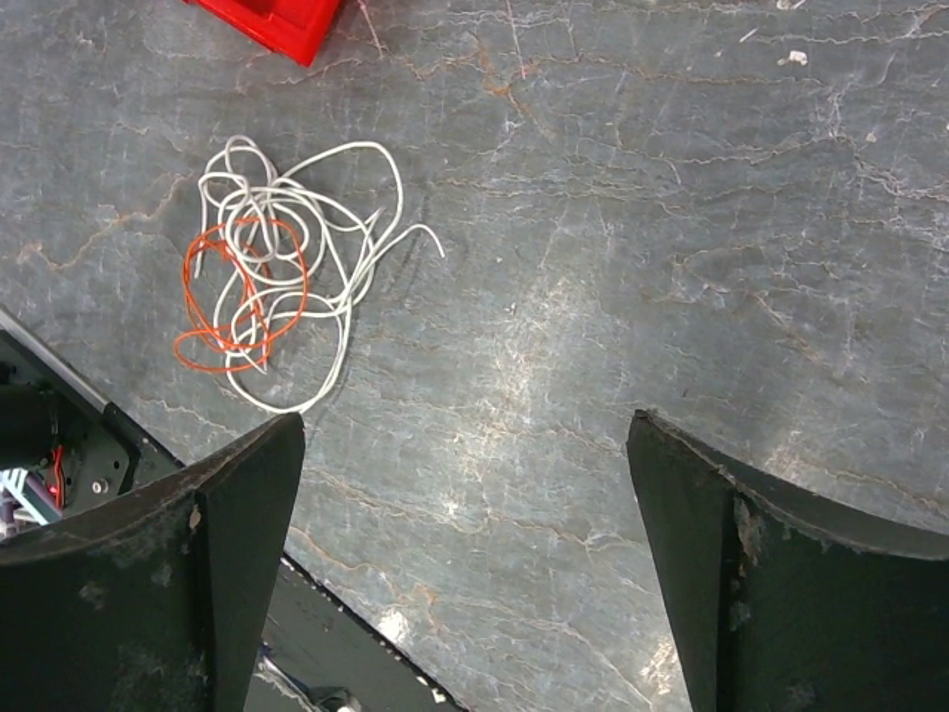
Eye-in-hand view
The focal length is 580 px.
How far forward, along the gripper's axis, is the red bin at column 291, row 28 from the tips of the jaws?
[A] 4 inches [B] 10 inches [C] 7 inches
Answer: [B]
What lateral correction lines the TCP up with the red bin?
[A] right by 4 inches [B] left by 4 inches
Answer: [B]
